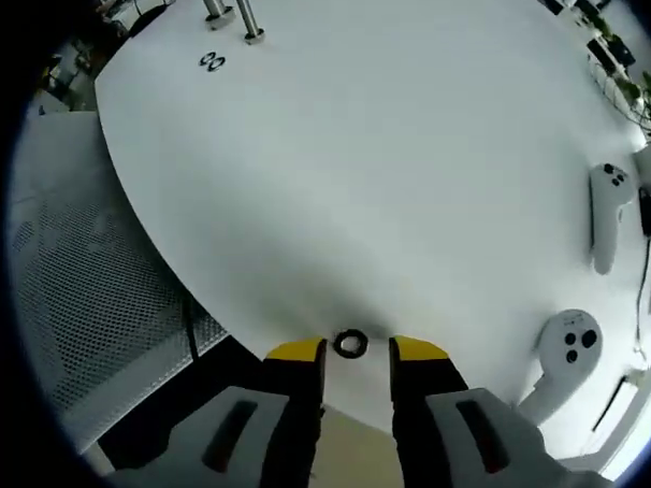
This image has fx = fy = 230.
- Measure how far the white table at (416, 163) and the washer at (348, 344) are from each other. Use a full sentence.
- Measured point to point, the white table at (416, 163) and the washer at (348, 344) are 4.6 inches apart.
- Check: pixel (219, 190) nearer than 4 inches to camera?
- nope
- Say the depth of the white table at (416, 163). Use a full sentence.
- In camera coordinates, the white table at (416, 163) has a depth of 5.0 inches.
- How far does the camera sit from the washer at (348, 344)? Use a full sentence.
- From the viewpoint of this photo, the washer at (348, 344) is 4.9 inches away.
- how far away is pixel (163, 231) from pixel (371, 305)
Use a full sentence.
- The estimated distance from pixel (163, 231) to pixel (371, 305) is 6.1 inches.
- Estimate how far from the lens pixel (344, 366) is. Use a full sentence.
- The z-distance from the camera to pixel (344, 366) is 4.9 inches.
